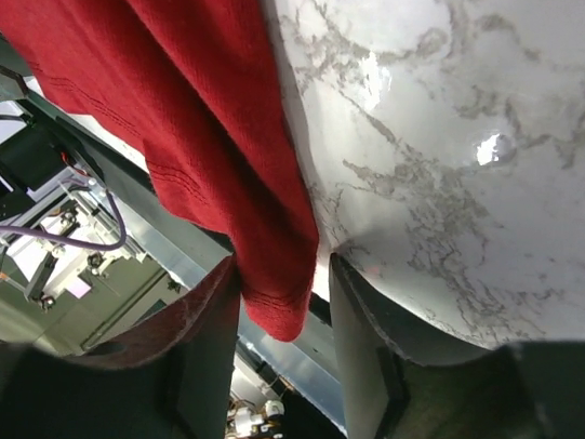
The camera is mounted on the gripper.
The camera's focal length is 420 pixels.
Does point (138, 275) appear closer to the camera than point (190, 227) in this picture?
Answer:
no
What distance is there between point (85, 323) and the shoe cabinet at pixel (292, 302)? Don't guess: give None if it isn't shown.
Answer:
None
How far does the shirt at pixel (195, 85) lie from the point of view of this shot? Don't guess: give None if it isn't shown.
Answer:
~0.096m
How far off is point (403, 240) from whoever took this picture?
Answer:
~0.107m
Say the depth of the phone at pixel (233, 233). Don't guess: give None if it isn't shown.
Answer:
None
